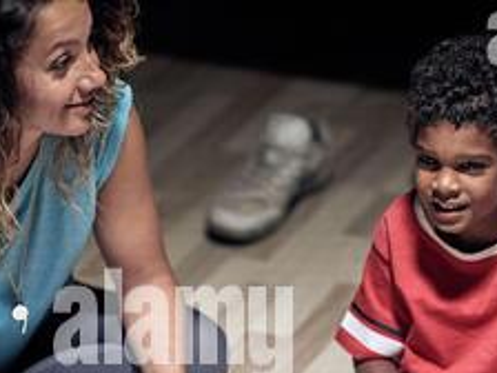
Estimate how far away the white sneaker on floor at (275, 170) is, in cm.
321.5
